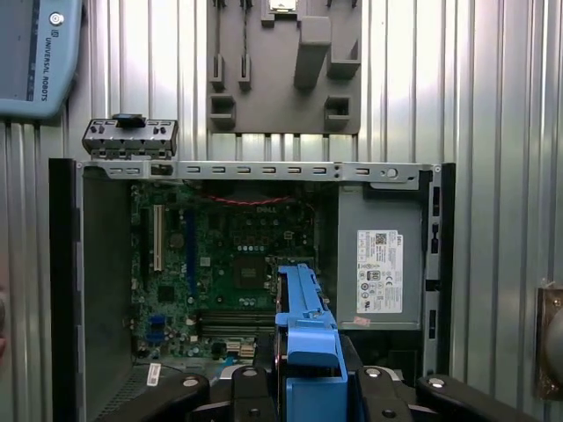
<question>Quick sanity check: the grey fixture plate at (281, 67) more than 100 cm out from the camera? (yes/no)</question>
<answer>no</answer>
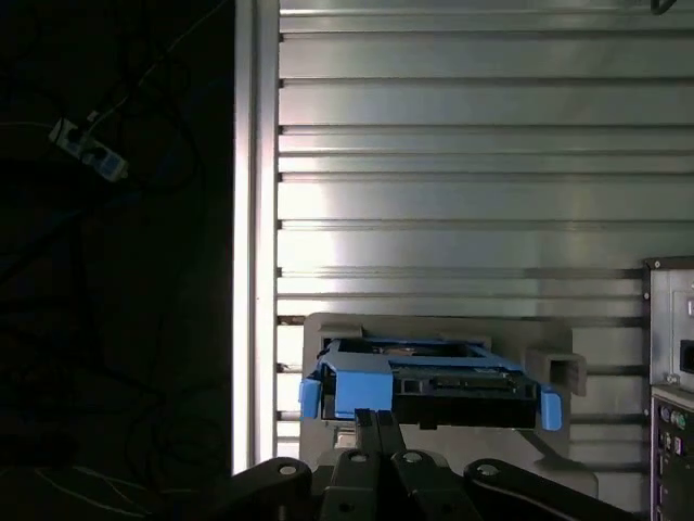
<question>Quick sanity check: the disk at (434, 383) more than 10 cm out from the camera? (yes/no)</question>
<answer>yes</answer>
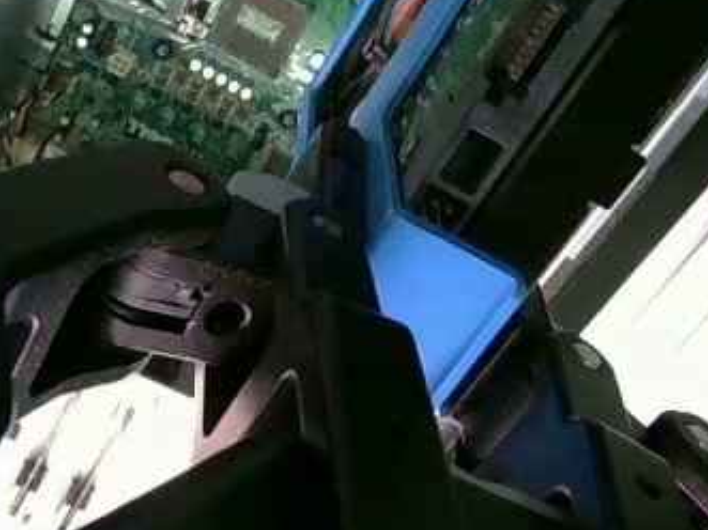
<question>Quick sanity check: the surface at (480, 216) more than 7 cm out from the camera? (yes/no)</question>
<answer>yes</answer>
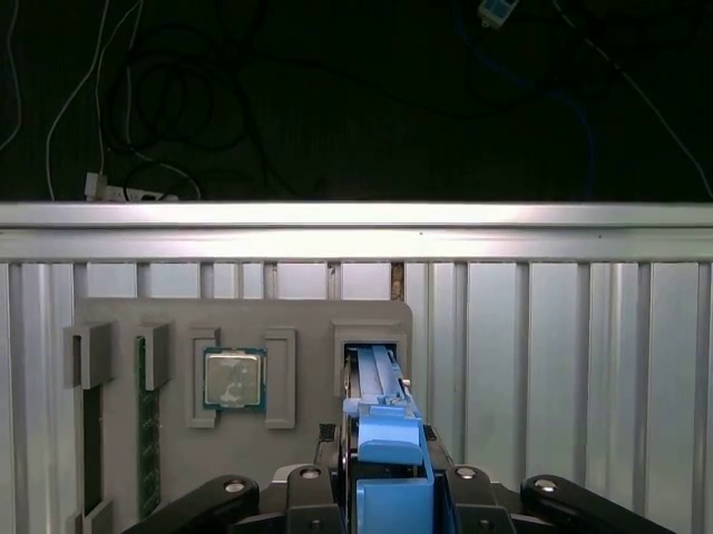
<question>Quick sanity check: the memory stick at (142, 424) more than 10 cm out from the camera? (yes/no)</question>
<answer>yes</answer>
